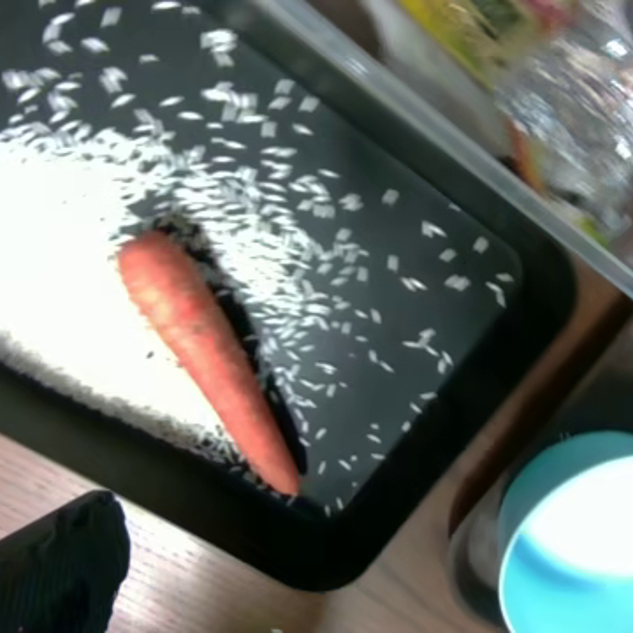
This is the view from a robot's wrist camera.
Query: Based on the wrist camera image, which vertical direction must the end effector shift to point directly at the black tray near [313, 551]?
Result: down
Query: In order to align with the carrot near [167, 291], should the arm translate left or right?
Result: left
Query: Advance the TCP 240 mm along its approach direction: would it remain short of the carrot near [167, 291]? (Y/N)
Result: N
